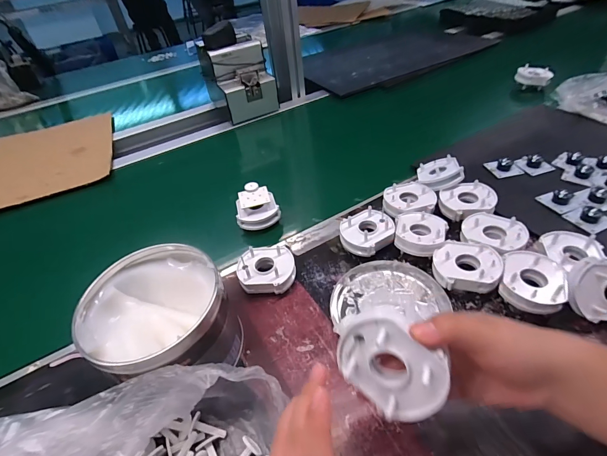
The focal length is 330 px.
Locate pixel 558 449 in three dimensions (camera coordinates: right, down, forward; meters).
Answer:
(0.206, 0.179, 0.269)

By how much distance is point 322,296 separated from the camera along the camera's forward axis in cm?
40.0

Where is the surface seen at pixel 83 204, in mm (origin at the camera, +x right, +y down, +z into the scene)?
(-454, -48, 683)

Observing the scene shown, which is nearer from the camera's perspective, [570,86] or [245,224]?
[245,224]

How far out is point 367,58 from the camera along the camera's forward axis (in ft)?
3.328

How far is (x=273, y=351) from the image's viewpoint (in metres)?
0.354

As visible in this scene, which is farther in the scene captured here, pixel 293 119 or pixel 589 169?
pixel 293 119

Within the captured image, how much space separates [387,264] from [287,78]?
60.8cm

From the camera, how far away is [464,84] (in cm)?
82.7

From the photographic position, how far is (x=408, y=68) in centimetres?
92.9

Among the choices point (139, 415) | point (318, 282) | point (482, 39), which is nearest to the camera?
point (139, 415)

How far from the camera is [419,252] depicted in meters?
0.402

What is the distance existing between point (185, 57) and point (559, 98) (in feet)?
4.141

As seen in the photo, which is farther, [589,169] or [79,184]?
[79,184]

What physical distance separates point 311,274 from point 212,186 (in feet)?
1.444

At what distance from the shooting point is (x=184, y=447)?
0.287m

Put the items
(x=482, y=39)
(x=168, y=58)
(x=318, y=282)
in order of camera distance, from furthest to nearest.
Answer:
(x=168, y=58)
(x=482, y=39)
(x=318, y=282)

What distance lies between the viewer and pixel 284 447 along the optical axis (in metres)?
0.199

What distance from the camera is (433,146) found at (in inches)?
37.41

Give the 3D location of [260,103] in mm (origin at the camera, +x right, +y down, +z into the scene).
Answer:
(-102, -291, 778)

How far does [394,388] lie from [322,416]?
0.061m

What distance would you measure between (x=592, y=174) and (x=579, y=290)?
0.886ft

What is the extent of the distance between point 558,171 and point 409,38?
0.834 meters
